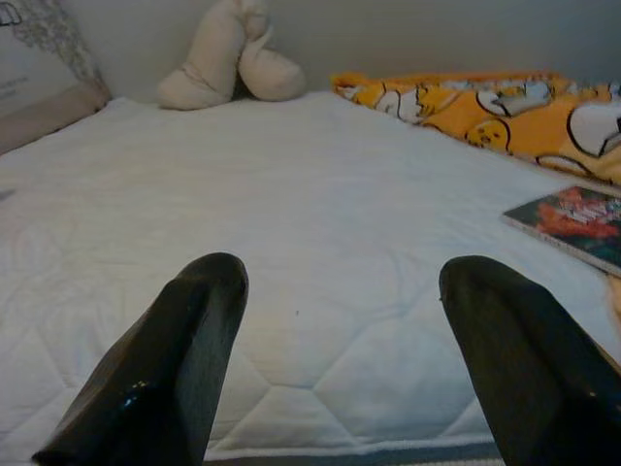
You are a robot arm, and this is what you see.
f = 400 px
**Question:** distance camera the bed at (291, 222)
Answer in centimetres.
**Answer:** ~57.3 centimetres

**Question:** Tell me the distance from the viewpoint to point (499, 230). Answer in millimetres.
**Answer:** ~512 millimetres

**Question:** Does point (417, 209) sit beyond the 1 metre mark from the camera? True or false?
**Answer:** false

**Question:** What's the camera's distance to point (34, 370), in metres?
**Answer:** ~0.375 metres

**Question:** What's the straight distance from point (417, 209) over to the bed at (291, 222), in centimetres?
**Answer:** ~18.5 centimetres

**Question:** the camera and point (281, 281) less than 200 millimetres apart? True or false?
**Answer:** false

